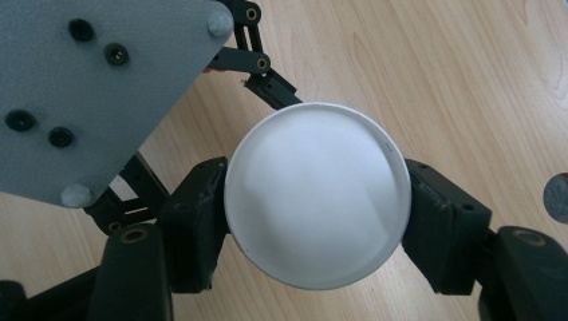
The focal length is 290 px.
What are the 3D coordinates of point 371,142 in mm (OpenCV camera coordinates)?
(26, -5, 87)

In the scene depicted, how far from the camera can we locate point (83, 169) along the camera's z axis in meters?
0.086

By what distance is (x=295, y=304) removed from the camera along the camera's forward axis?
26.0cm

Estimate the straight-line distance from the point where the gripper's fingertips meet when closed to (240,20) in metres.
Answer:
0.077

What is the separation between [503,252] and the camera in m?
0.061

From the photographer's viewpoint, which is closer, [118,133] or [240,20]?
[118,133]

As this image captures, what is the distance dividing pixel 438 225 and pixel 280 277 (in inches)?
1.79

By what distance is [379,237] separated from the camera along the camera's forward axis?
0.086m

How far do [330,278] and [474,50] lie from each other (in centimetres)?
29.6

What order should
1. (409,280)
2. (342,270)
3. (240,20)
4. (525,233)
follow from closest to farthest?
(525,233), (342,270), (240,20), (409,280)

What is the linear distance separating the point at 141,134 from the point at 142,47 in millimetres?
26

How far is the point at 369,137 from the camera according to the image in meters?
0.087

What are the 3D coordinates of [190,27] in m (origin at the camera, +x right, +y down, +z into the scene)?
(-0.025, -0.037, 0.080)

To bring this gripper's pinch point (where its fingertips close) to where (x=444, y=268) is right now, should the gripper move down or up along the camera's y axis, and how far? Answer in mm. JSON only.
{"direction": "down", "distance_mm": 21}

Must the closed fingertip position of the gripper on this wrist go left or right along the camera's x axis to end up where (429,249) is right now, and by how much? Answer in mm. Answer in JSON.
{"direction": "right", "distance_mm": 31}

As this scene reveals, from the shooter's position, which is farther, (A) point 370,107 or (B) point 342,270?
(A) point 370,107

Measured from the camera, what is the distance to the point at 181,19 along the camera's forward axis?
0.254ft

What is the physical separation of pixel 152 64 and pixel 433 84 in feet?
0.885

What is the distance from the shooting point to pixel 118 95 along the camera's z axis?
78 mm

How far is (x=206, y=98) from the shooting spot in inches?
10.47

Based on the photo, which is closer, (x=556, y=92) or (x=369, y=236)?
(x=369, y=236)

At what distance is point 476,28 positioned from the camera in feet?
0.923

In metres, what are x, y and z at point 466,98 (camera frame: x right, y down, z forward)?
(0.176, -0.059, 0.277)

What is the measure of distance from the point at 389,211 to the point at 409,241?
0.013 m

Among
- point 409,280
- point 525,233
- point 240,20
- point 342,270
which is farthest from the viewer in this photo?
point 409,280

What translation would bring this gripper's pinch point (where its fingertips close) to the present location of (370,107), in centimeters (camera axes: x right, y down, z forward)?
(7.2, -5.6, 16.0)

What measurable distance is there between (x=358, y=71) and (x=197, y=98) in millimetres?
152
